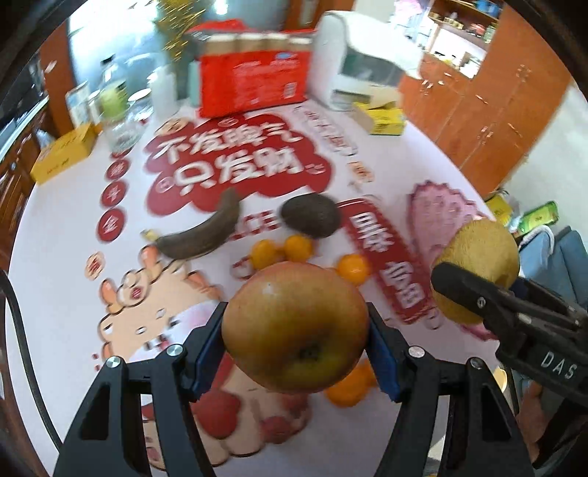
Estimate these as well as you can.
If the image were flipped left-to-right, on which side of the dark avocado would the dark banana be, right or left?
=> Right.
Coming at the dark avocado from the side opposite the pear: is that the left or right in the camera image?
=> Left.
If the dark avocado were picked up and set down right beside the red-brown apple, would it have moved mostly away from the camera or toward the camera?
=> Toward the camera.
Would it be wrong to say the pear is in the left half of the picture?
=> Yes.
Turn the image upside down: which of the dark avocado or the red-brown apple would now appear higher?
=> The red-brown apple.
A caption banner slides in from one edge of the photo. From which edge, bottom or top, must it come to cover the red-brown apple before the dark banana?
=> Bottom.
